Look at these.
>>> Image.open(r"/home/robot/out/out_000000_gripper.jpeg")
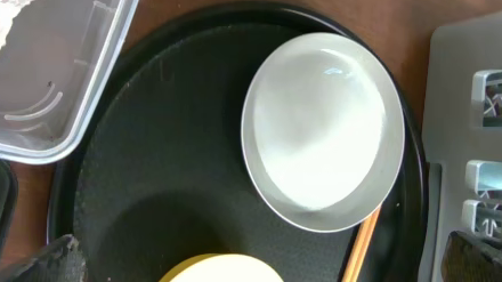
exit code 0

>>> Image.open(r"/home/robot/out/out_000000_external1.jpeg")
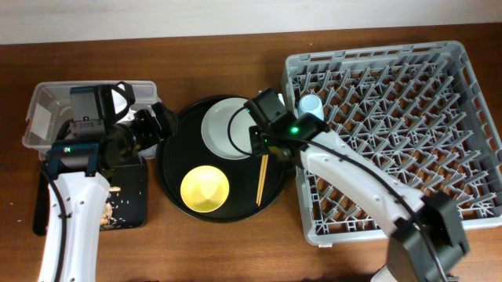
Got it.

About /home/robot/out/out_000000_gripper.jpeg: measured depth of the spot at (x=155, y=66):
299 mm
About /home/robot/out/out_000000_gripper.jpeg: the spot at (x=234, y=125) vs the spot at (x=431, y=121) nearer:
The spot at (x=234, y=125)
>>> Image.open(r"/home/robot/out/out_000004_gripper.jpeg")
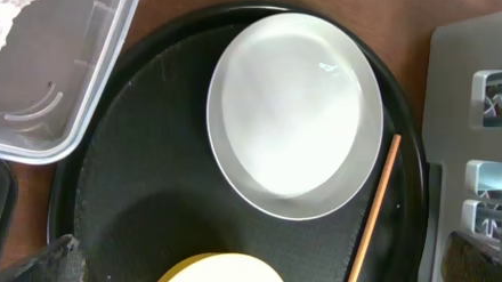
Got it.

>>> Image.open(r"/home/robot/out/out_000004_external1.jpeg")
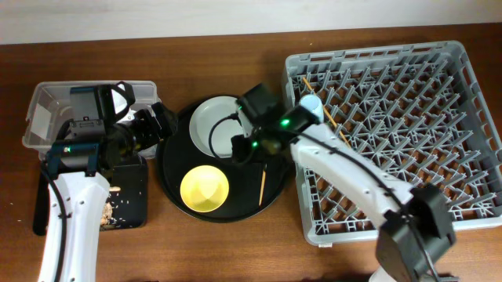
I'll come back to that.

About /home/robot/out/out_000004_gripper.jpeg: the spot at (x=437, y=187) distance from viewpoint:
400 mm
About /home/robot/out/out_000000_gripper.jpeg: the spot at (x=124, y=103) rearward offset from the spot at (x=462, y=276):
204 mm
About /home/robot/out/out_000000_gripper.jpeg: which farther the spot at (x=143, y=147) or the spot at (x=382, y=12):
The spot at (x=382, y=12)
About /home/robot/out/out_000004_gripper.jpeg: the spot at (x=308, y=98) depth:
361 mm
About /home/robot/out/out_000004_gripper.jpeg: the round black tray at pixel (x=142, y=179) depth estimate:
296 mm
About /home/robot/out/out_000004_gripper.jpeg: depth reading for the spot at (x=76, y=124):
184 mm
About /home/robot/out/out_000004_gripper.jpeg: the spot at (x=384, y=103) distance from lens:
396 mm
